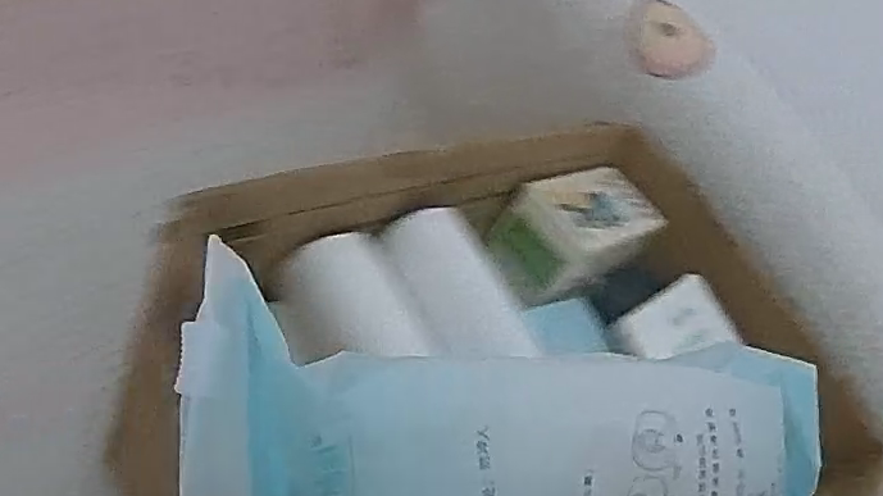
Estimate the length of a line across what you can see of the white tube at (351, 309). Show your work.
True size ≈ 4.4 cm
Endpoints: (304, 335), (401, 282)
Apparent size = √((401 − 304)² + (335 − 282)²) = 111 px
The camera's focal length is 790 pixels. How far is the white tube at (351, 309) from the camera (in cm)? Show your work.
Depth = focal length × true size / apparent size = 790 × 4.4 / 111 = 31.3 cm
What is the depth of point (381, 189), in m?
0.330
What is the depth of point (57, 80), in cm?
46.4
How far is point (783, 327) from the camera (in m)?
0.426
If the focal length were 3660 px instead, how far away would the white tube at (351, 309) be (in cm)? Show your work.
Depth = focal length × true size / apparent size = 3660 × 4.4 / 111 = 145.1 cm
